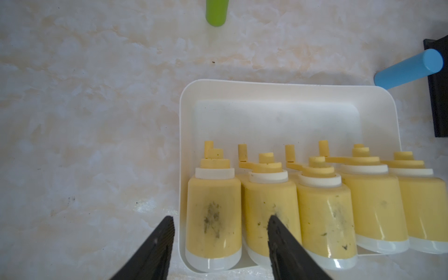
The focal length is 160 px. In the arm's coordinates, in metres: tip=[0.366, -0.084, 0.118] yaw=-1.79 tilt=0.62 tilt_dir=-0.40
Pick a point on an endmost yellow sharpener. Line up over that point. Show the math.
Endmost yellow sharpener: pixel (213, 208)
Spot straight below the gripper: (218, 213)
Offset right in the picture ≈ -0.004 m
Offset up in the picture ≈ 0.003 m
Picture right, in the arm's axes = (cos(yaw), sin(yaw)) = (cos(-1.79), sin(-1.79)) = (-0.217, -0.976)
Picture up, in the arm's axes = (-sin(yaw), cos(yaw)) = (0.976, -0.217)
Move = offset right × picture right + offset up × picture up = -0.004 × (-0.217, -0.976) + 0.003 × (0.976, -0.217) = (0.004, 0.003) m
Target = tip + move = (0.366, -0.084) + (0.004, 0.003) = (0.370, -0.081) m
Distance to move = √(0.004² + 0.003²) = 0.005 m
Already lined up (within 0.02 m)? 0.005 < 0.02, so yes
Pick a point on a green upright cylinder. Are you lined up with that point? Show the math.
Green upright cylinder: pixel (216, 12)
Spot straight below the gripper: (218, 213)
Offset right in the picture ≈ 0.004 m
Offset up in the picture ≈ 0.215 m
Picture right, in the arm's axes = (cos(yaw), sin(yaw)) = (cos(-1.79), sin(-1.79)) = (-0.217, -0.976)
Picture up, in the arm's axes = (-sin(yaw), cos(yaw)) = (0.976, -0.217)
Move = offset right × picture right + offset up × picture up = 0.004 × (-0.217, -0.976) + 0.215 × (0.976, -0.217) = (0.209, -0.051) m
Target = tip + move = (0.366, -0.084) + (0.209, -0.051) = (0.575, -0.135) m
Distance to move = √(0.209² + (-0.051)²) = 0.215 m
Lined up (within 0.02 m)? 0.215 ≥ 0.02, so no
